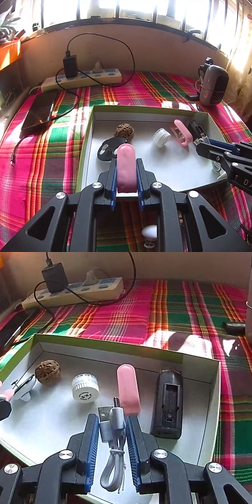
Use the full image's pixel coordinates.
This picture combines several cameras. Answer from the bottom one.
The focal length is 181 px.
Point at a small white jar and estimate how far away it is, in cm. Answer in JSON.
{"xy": [84, 388], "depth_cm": 17.0}
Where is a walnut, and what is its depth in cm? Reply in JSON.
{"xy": [47, 371], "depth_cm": 20.0}
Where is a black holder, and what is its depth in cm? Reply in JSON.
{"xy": [167, 409], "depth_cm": 14.3}
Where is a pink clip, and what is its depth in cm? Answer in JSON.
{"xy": [128, 388], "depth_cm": 16.2}
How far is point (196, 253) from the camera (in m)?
0.314
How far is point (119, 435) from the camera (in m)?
0.114
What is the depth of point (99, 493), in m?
0.125
